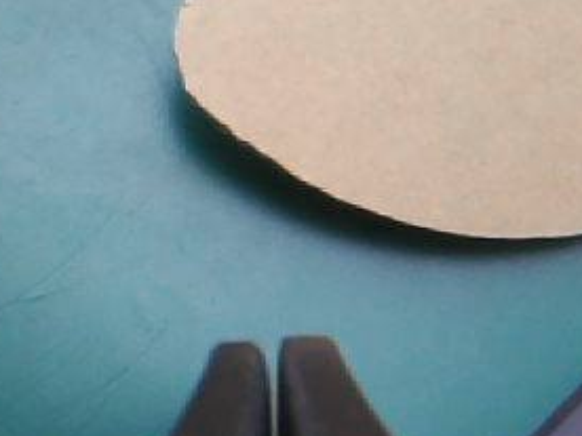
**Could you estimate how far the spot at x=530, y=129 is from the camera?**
About 23 cm from the camera.

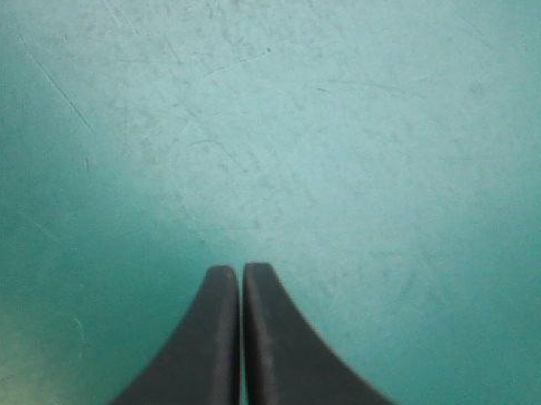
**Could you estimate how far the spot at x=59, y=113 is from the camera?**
About 25 cm from the camera.

